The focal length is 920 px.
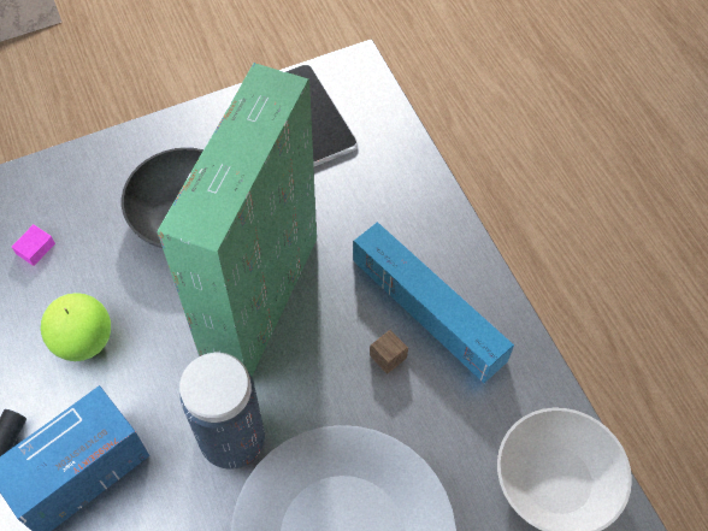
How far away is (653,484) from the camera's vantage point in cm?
184.9

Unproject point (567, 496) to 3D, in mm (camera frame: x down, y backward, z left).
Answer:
(225, -906, -208)

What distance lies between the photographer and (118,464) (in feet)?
2.90

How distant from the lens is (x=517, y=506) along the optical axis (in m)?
0.88

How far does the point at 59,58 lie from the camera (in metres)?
2.38

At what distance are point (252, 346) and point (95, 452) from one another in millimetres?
183

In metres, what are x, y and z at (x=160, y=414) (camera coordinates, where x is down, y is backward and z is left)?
(0.154, -0.946, 0.200)

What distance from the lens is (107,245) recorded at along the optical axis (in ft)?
3.43

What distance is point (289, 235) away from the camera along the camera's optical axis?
3.039 feet

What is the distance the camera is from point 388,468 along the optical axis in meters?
0.91

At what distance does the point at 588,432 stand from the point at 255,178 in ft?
1.39

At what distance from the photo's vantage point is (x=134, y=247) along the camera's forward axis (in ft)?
3.43

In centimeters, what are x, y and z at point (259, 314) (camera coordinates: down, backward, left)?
(4.9, -91.4, 9.4)

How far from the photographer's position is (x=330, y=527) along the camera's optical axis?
0.89 metres
